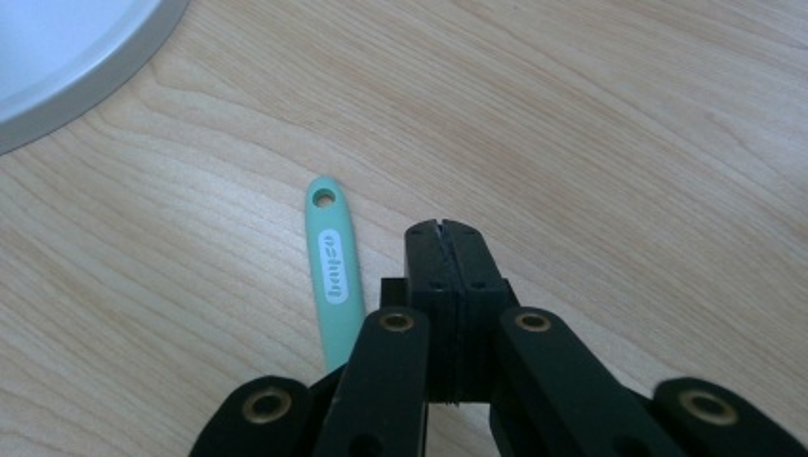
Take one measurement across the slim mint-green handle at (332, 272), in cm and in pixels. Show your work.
Real size ~ 1.5 cm
Edges: (310, 276), (360, 269)
Size in pixels = sqrt((360 - 310)**2 + (276 - 269)**2) = 50 px
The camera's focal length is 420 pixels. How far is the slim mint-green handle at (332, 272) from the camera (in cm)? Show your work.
Distance = focal length * real size / size in pixels = 420 * 1.5 / 50 = 12.6 cm
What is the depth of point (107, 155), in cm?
14.6
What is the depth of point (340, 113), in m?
0.15
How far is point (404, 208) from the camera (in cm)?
14.0
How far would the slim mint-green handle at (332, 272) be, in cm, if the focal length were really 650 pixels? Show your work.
Distance = focal length * real size / size in pixels = 650 * 1.5 / 50 = 19.5 cm
